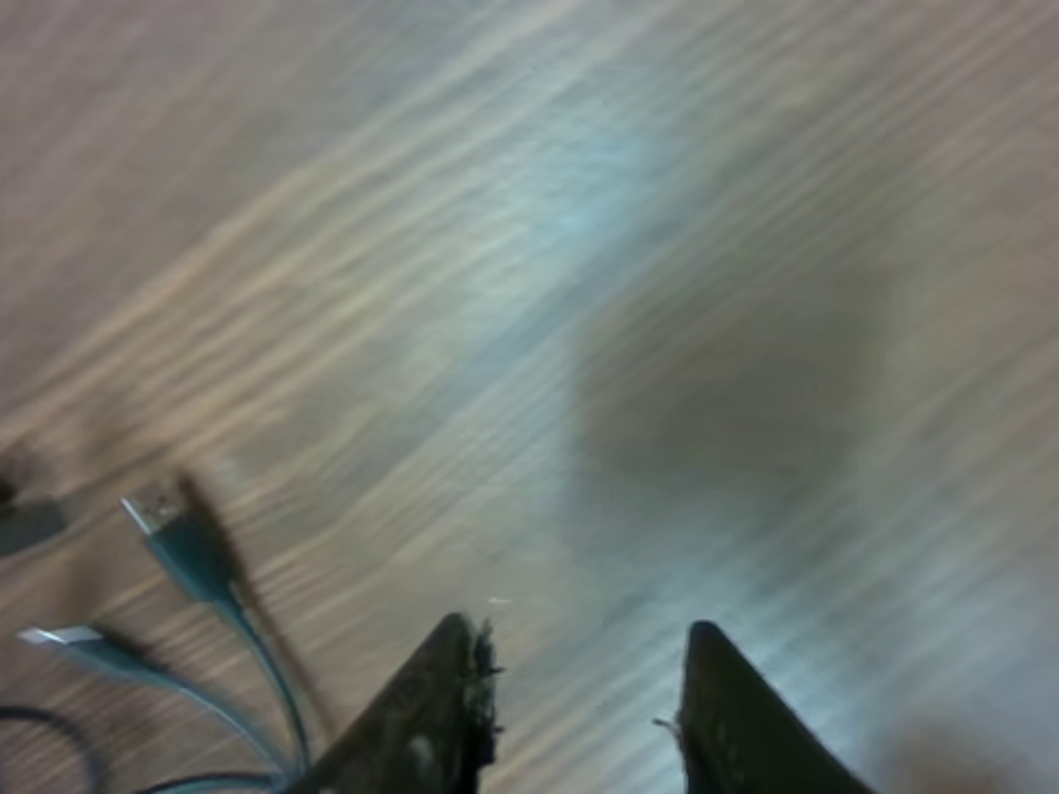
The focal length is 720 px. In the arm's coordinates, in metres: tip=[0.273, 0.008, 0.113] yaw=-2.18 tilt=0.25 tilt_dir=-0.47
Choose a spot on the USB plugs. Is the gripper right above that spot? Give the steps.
USB plugs: at (159, 512)
Spot straight below the gripper: (613, 436)
Offset right in the image: about -0.147 m
Offset up in the image: about -0.028 m
Image right, in the arm's axes = (cos(yaw), sin(yaw)) = (cos(-2.18), sin(-2.18)) = (-0.572, -0.820)
Image up, in the arm's axes = (-sin(yaw), cos(yaw)) = (0.820, -0.572)
Move = offset right * image right + offset up * image up = -0.147 * (-0.572, -0.820) + (-0.028) * (0.820, -0.572) = (0.061, 0.137) m
Target = tip + move = (0.273, 0.008) + (0.061, 0.137) = (0.334, 0.145) m
Distance to move = sqrt(0.061^2 + 0.137^2) = 0.150 m
Lined up (within 0.02 m)? 0.150 >= 0.02, so no
